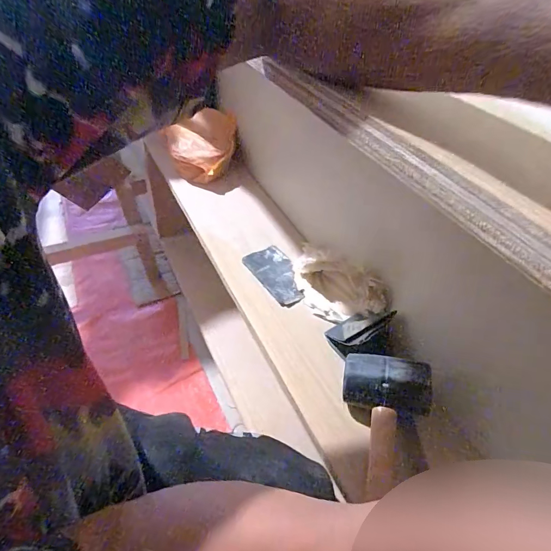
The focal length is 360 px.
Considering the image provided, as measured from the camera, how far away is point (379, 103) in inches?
8.64

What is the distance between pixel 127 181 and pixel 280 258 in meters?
0.51

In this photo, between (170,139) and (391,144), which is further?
(170,139)

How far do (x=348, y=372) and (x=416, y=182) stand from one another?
276 millimetres

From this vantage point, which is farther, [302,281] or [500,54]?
[302,281]

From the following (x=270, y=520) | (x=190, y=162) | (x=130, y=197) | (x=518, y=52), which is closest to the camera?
(x=518, y=52)

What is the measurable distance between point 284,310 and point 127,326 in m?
0.64

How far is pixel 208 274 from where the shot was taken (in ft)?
3.48

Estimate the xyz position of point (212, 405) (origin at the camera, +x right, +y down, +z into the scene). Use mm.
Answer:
(-156, 321, 898)

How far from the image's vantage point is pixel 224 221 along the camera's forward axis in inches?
26.23

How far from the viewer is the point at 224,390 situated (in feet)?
2.97

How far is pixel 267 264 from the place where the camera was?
585 millimetres

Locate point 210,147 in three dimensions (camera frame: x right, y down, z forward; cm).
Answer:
(-12.7, -25.1, 71.0)

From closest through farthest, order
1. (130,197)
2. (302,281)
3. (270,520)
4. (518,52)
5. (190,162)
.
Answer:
(518,52) → (270,520) → (302,281) → (190,162) → (130,197)

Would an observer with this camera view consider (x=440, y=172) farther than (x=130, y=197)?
No

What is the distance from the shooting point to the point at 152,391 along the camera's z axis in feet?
3.01

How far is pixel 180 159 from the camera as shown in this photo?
2.254 ft

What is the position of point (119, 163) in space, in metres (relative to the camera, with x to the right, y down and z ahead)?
(-0.360, -0.260, 0.837)

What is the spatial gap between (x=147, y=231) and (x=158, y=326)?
27.9cm

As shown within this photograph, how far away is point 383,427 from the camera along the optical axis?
1.334 ft

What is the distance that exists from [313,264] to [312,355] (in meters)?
0.14

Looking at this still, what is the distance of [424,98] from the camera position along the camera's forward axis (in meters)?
0.19

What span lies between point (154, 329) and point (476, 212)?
96.5 cm
